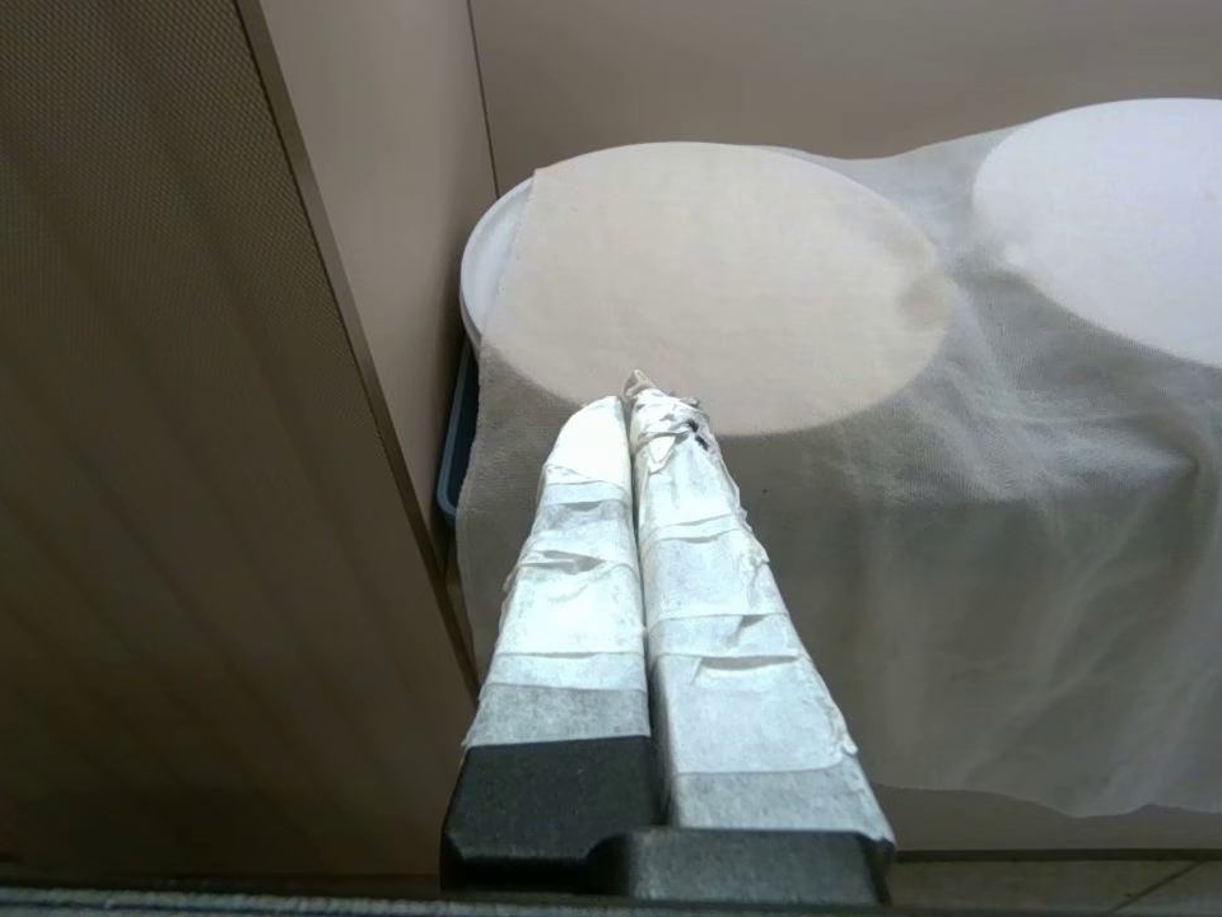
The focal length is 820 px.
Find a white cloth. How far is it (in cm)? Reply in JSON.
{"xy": [1063, 536], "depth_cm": 35.3}
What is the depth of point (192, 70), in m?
0.206
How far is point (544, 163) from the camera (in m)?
0.597
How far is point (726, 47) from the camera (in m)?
0.540
